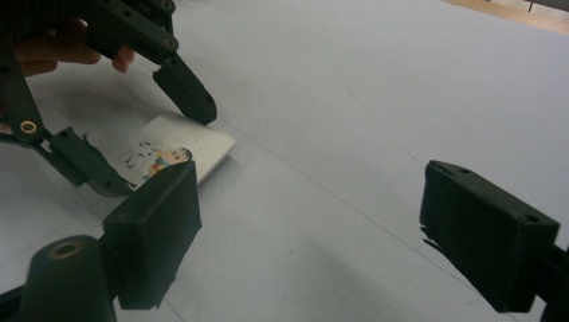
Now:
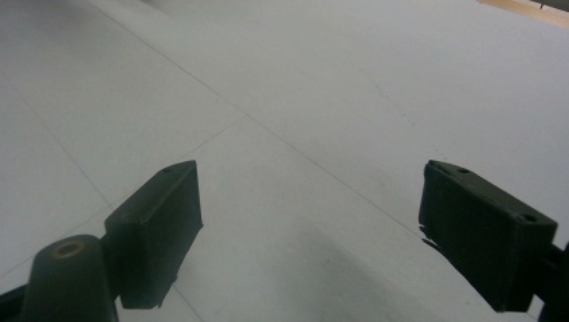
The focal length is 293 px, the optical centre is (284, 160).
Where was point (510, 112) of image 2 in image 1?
[475, 107]
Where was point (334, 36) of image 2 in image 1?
[309, 43]
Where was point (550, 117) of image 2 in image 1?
[513, 110]
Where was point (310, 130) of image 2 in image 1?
[281, 131]
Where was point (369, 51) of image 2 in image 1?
[342, 55]
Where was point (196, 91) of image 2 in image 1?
hidden
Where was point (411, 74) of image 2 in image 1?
[381, 75]
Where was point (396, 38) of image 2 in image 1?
[369, 41]
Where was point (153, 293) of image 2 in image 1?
on the gripper
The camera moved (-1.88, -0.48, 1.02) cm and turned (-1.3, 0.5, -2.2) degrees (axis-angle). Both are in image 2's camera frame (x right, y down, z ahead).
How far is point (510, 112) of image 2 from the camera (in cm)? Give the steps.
In image 1: (475, 107)
Lens distortion: small
Corrected for the turn = (475, 107) rotated by (1.3, -0.5, 2.2) degrees = (474, 108)
Disparity in x = 474 - 510 = -36 px
Pixels from centre = 474 - 284 = 190 px
Depth = (focal length * move right - pixels from centre * move ahead) / disparity = (293 * (-1.88) - 190 * 1.02) / (-36) = (-550.84 - 193.8) / (-36) = -744.64 / (-36) = 20.7 cm
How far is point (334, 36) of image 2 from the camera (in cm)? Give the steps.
In image 1: (309, 43)
Lens distortion: small
Corrected for the turn = (309, 43) rotated by (1.3, -0.5, 2.2) degrees = (311, 36)
Disparity in x = 311 - 334 = -23 px
Pixels from centre = 311 - 284 = 27 px
Depth = (focal length * move right - pixels from centre * move ahead) / disparity = (293 * (-1.88) - 27 * 1.02) / (-23) = (-550.84 - 27.54) / (-23) = -578.38 / (-23) = 25.1 cm
